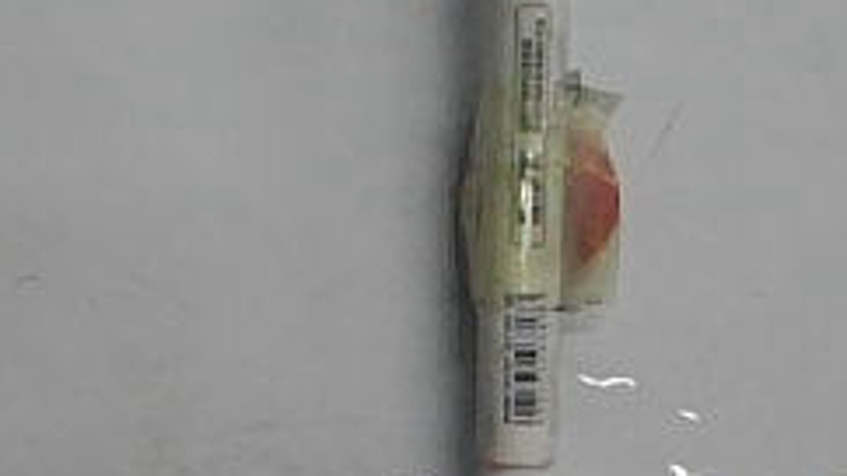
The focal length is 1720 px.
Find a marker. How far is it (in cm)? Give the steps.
Position in the image: (519, 148)
Opposite edges: (469, 228), (560, 229)
Size in pixels = sqrt((560 - 469)**2 + (229 - 228)**2) = 91 px
Real size ~ 1.7 cm
Distance from the camera = focal length * real size / size in pixels = 1720 * 1.7 / 91 = 32.1 cm
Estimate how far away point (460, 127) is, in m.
0.342
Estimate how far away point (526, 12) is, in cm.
31.6
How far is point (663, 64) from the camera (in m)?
0.344
